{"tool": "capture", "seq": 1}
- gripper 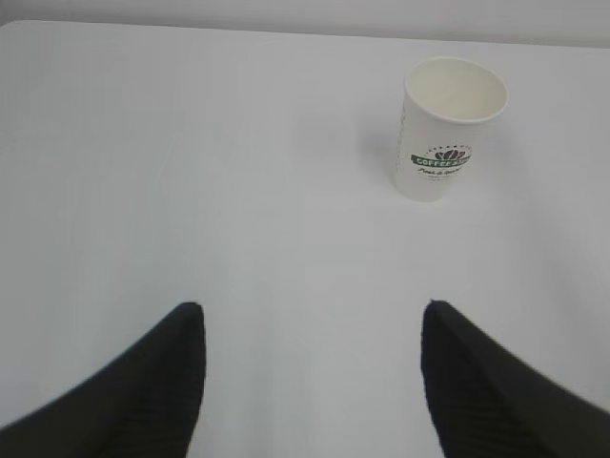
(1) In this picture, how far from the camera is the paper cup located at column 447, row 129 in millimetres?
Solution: About 380 mm.
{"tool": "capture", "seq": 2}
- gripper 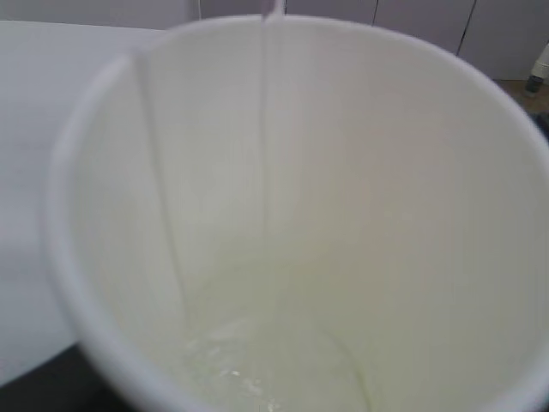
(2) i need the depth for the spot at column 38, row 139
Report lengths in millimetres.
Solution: About 322 mm.
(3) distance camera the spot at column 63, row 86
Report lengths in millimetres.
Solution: About 385 mm.
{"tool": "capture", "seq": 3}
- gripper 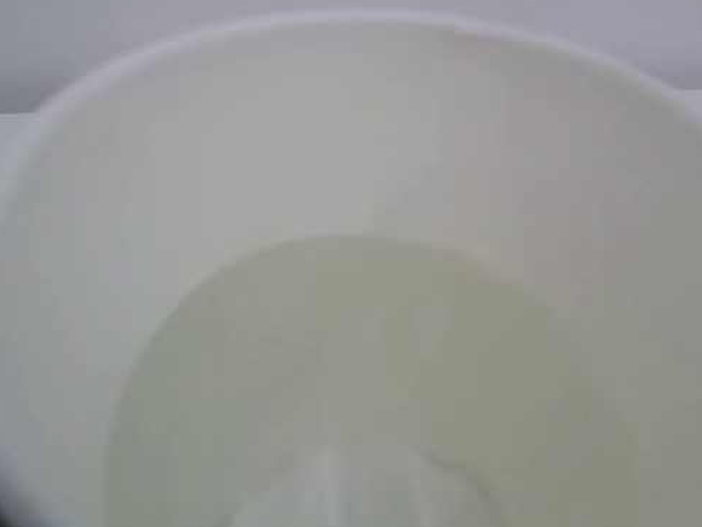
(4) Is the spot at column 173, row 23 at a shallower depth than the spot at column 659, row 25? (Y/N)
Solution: Y.
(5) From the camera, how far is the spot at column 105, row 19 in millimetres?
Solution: About 296 mm.
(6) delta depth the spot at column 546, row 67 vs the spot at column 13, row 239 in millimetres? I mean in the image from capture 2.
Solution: About 1474 mm.
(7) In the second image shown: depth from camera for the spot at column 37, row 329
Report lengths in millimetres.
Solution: About 207 mm.
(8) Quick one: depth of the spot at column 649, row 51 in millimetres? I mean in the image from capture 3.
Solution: About 369 mm.
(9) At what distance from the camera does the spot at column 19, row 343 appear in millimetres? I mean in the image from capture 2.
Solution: About 200 mm.
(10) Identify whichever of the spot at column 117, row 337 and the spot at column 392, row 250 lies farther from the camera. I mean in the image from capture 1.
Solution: The spot at column 392, row 250.
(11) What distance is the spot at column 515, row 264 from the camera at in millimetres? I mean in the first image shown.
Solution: About 431 mm.
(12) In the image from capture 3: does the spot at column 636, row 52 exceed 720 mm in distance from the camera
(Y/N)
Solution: N.
